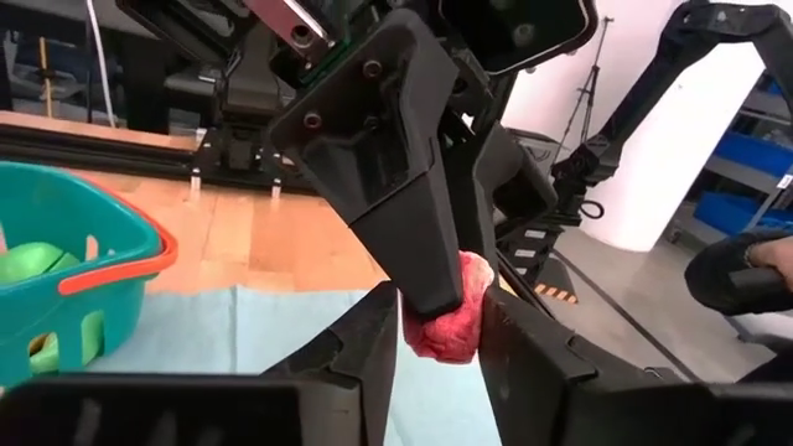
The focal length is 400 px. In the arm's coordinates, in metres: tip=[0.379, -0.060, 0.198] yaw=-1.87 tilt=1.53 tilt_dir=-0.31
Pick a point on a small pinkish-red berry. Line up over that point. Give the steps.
Small pinkish-red berry: pixel (444, 337)
Where the gripper would land: (437, 297)
Error right in the image: about 0.003 m
Error up in the image: about -0.006 m
Image right, in the arm's axes = (cos(yaw), sin(yaw)) = (cos(-1.87), sin(-1.87)) = (-0.295, -0.956)
Image up, in the arm's axes = (-sin(yaw), cos(yaw)) = (0.956, -0.295)
Move = error right * image right + error up * image up = 0.003 * (-0.295, -0.956) + (-0.006) * (0.956, -0.295) = (-0.007, -0.001) m
Target = tip + move = (0.379, -0.060) + (-0.007, -0.001) = (0.372, -0.061) m
Length of the move = sqrt((-0.007)^2 + (-0.001)^2) = 0.007 m
Lined up already (within 0.02 m)? 0.007 < 0.02, so yes
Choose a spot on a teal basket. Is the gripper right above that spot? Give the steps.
Teal basket: pixel (76, 268)
Where the gripper would land: (437, 297)
Error right in the image: about -0.172 m
Error up in the image: about 0.097 m
Image right, in the arm's axes = (cos(yaw), sin(yaw)) = (cos(-1.87), sin(-1.87)) = (-0.295, -0.956)
Image up, in the arm's axes = (-sin(yaw), cos(yaw)) = (0.956, -0.295)
Move = error right * image right + error up * image up = -0.172 * (-0.295, -0.956) + 0.097 * (0.956, -0.295) = (0.143, 0.136) m
Target = tip + move = (0.379, -0.060) + (0.143, 0.136) = (0.522, 0.076) m
Length of the move = sqrt(0.143^2 + 0.136^2) = 0.197 m
Lined up (within 0.02 m)? 0.197 >= 0.02, so no
